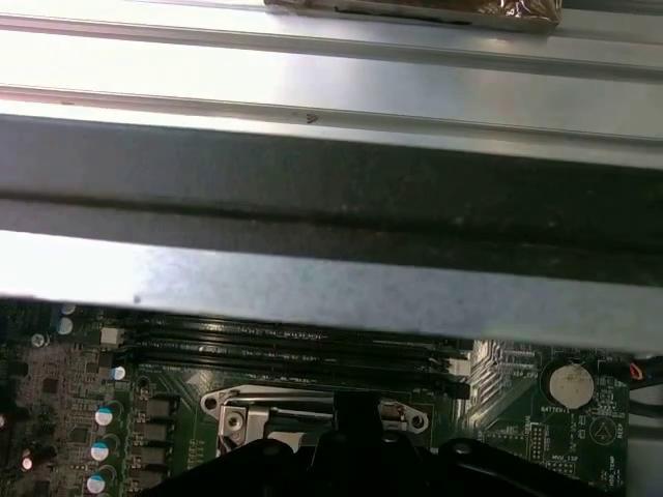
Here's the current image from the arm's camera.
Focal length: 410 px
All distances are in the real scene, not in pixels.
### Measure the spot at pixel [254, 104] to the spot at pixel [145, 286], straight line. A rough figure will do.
roughly 8 in

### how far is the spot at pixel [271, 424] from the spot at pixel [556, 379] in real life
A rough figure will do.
roughly 5 in

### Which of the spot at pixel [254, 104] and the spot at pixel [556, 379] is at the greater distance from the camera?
the spot at pixel [254, 104]

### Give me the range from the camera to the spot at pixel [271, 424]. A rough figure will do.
roughly 7 in

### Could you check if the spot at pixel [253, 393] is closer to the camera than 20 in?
yes

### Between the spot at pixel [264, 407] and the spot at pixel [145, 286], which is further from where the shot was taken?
the spot at pixel [264, 407]

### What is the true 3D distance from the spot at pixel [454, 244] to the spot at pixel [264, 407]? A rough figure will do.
roughly 6 in

